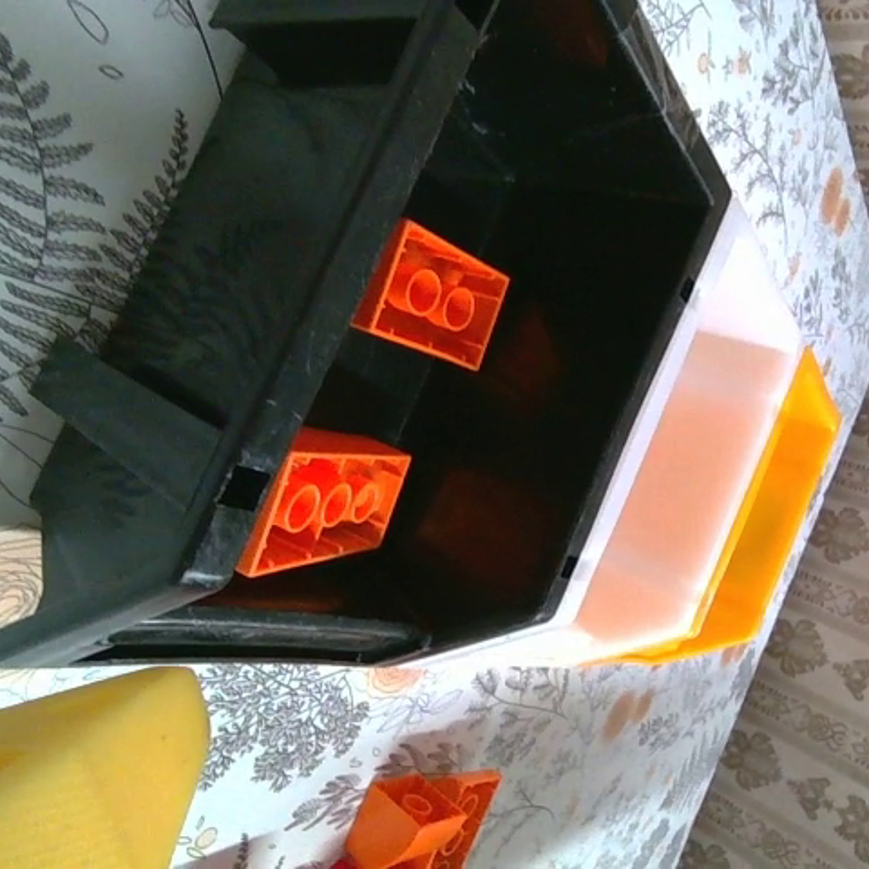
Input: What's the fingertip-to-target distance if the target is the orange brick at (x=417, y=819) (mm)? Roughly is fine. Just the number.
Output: 236
